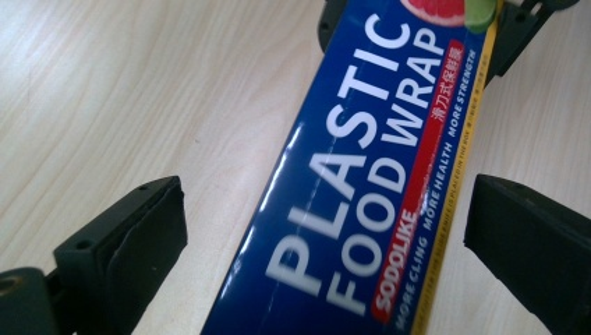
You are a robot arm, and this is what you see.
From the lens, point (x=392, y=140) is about 0.088 meters away.
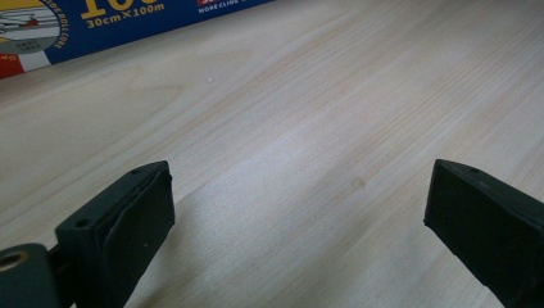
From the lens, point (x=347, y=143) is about 0.132 meters away.
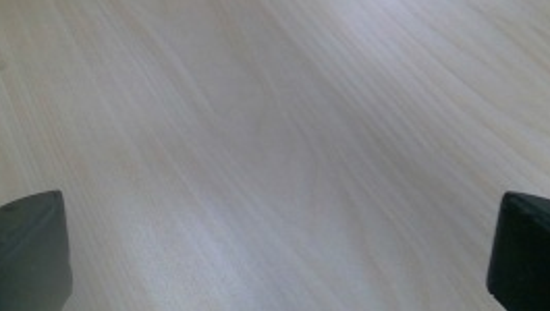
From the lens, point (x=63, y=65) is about 0.220 meters away.
